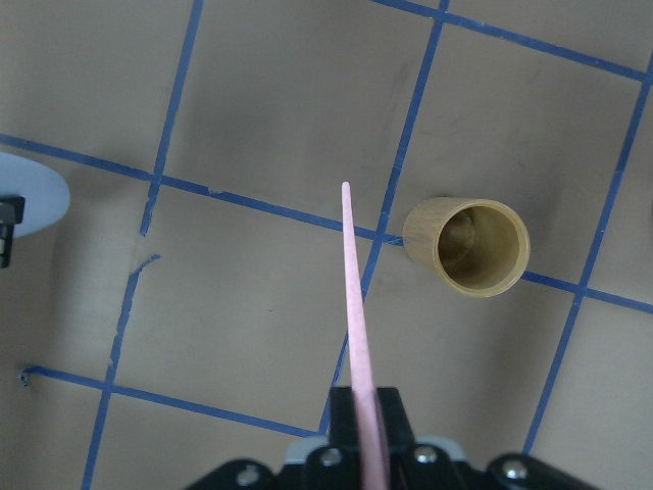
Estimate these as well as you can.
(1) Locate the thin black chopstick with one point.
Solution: not visible
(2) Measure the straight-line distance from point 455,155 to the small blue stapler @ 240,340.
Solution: small blue stapler not visible
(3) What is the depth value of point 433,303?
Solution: 52.7 centimetres
